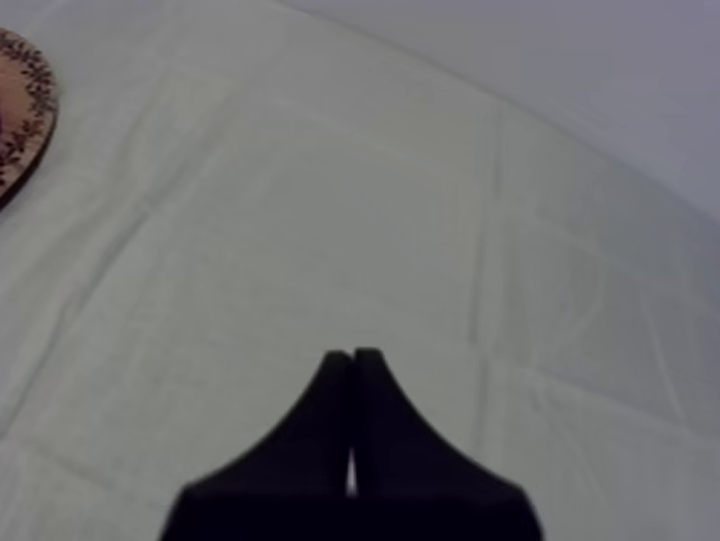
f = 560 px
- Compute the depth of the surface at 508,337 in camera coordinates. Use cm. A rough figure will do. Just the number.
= 37
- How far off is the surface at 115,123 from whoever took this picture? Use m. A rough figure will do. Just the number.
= 0.41
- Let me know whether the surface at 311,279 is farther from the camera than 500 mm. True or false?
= False.
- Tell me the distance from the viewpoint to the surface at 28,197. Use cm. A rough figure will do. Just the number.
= 34
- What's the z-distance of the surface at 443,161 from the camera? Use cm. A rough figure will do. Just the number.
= 48
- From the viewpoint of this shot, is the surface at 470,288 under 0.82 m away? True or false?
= True.
